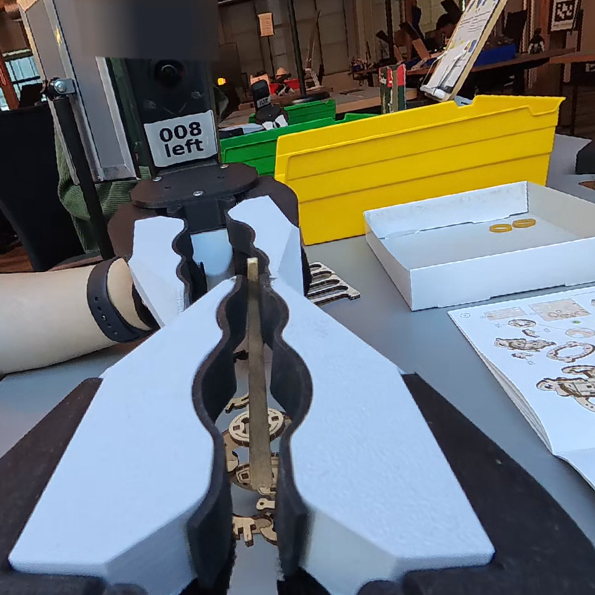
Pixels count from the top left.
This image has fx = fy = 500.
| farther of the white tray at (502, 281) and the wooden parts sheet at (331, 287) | The wooden parts sheet. |
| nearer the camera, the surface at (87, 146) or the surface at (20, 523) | The surface at (20, 523). |
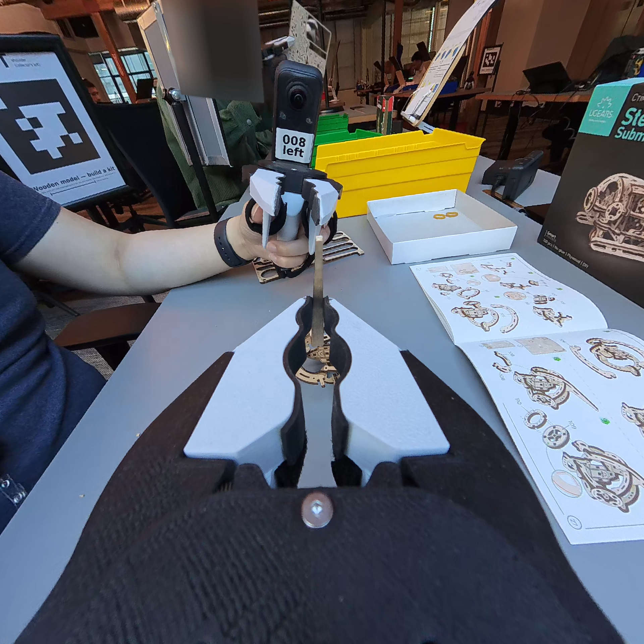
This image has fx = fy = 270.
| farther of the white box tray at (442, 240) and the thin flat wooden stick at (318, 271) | The white box tray. |
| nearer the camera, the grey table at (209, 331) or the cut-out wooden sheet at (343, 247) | The grey table. |
